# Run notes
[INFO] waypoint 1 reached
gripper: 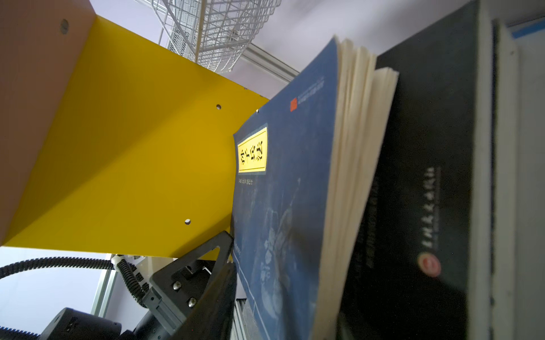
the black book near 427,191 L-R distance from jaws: 5.2 cm to the right
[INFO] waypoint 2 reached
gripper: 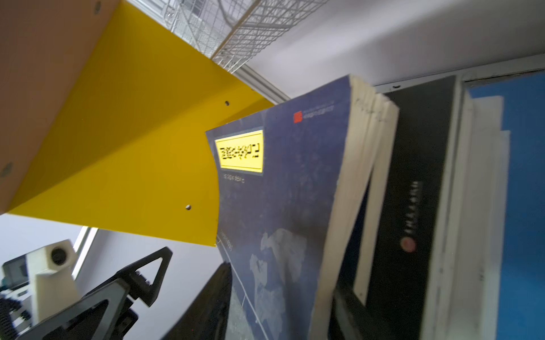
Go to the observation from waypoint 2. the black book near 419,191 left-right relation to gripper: right
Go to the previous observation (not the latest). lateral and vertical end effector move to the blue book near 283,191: 0.6 cm to the right, 3.0 cm up
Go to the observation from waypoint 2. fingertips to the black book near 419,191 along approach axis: 1.5 cm
